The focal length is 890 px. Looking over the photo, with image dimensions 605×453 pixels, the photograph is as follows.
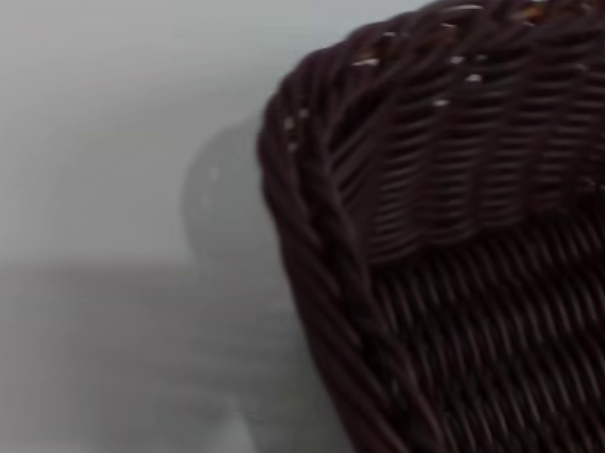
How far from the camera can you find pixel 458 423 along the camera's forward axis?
0.290 meters

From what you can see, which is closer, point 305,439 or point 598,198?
point 305,439

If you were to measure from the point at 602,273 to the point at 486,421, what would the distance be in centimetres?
8.1

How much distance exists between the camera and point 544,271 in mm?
329

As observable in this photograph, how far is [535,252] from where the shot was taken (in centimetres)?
33.2

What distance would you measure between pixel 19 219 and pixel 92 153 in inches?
1.37

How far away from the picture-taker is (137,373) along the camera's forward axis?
0.267 metres

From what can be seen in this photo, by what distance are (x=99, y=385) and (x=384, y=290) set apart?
101 mm

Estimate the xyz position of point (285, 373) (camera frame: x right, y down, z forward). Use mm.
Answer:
(-6, 46, 281)

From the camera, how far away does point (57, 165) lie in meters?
0.293

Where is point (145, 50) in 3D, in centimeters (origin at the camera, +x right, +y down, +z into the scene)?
(-5.8, -6.6, 32.6)

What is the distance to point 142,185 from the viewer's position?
0.298 metres

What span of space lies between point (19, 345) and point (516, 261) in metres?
0.175

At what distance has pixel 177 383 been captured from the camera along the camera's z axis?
10.60 inches

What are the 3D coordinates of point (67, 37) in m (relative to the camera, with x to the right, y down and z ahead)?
(-0.085, -0.069, 0.318)

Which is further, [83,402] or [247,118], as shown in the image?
[247,118]

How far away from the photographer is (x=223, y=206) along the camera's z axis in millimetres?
303

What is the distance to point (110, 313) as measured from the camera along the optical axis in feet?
0.897

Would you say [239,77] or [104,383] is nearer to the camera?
[104,383]

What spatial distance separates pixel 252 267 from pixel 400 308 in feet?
0.171
